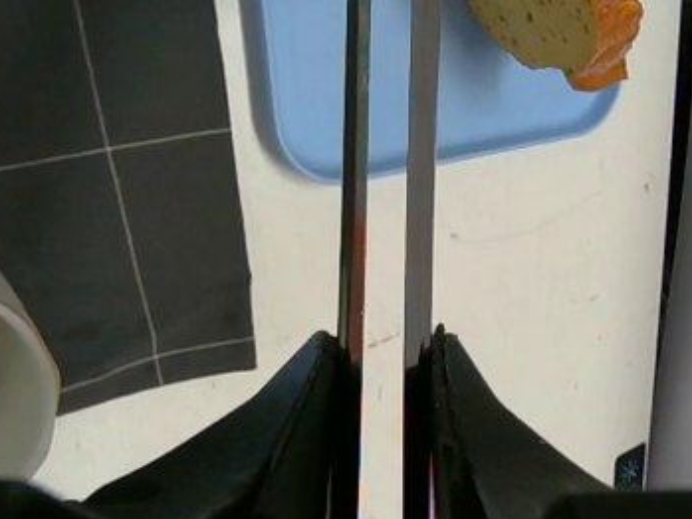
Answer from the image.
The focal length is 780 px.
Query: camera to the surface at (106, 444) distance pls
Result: about 35.9 cm
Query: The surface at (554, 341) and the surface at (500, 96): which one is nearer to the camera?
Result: the surface at (500, 96)
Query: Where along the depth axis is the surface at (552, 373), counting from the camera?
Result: about 49.8 cm
